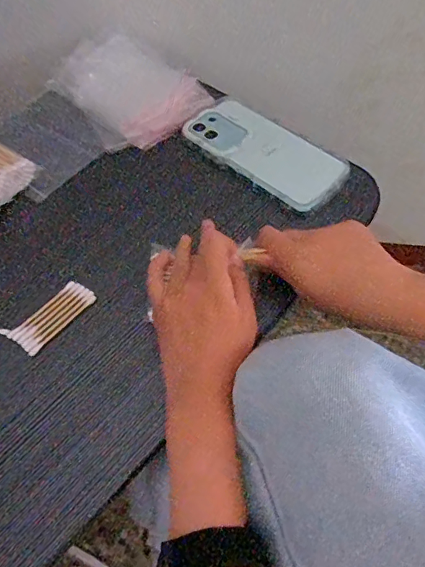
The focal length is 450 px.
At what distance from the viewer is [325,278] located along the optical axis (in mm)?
347

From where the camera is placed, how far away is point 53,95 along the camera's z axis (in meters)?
0.521

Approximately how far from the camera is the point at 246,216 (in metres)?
0.434

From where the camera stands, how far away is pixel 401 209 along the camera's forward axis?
0.722m

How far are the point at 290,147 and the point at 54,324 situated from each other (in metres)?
0.275

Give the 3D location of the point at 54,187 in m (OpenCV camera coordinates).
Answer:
(-0.159, -0.096, 0.468)

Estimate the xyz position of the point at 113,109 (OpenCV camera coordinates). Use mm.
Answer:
(-103, -182, 488)

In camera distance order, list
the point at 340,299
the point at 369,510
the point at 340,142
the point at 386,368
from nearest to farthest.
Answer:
the point at 369,510
the point at 386,368
the point at 340,299
the point at 340,142

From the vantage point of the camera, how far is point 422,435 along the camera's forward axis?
0.854 ft

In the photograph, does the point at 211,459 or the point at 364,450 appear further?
the point at 211,459

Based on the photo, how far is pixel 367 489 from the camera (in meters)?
0.239

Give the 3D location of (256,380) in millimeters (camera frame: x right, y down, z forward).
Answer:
(28, 61, 282)

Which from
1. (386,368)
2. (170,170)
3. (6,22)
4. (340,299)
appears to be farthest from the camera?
(6,22)

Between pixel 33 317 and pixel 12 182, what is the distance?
14.2cm

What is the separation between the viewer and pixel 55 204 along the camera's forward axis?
0.465 m

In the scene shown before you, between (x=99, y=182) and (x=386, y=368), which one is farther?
(x=99, y=182)

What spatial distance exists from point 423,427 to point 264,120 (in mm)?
335

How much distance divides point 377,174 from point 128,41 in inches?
15.57

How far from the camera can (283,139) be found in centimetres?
45.4

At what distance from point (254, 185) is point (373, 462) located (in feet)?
0.909

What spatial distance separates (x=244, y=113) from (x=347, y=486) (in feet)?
1.238

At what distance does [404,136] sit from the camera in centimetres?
62.7

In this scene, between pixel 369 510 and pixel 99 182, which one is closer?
pixel 369 510
